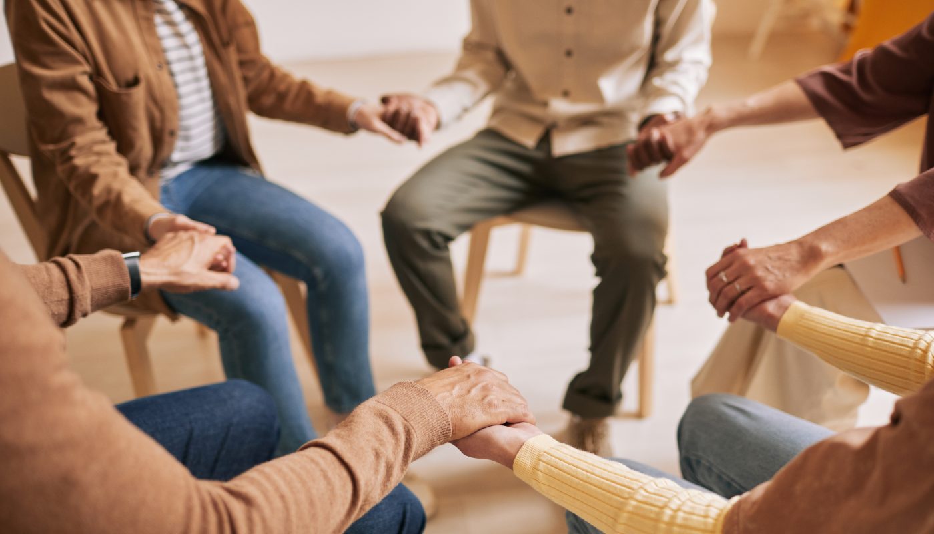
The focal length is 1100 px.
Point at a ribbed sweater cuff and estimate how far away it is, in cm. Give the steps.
Position in the image: (419, 414)
Edges: (394, 385), (443, 443)
Apparent size = sqrt((443 - 394)**2 + (443 - 385)**2) = 76 px
Actual size ~ 9.4 cm
Depth = focal length * actual size / apparent size = 1100 * 9.4 / 76 = 136.1 cm
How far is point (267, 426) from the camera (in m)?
1.598
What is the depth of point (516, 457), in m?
1.384
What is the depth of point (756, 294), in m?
1.584
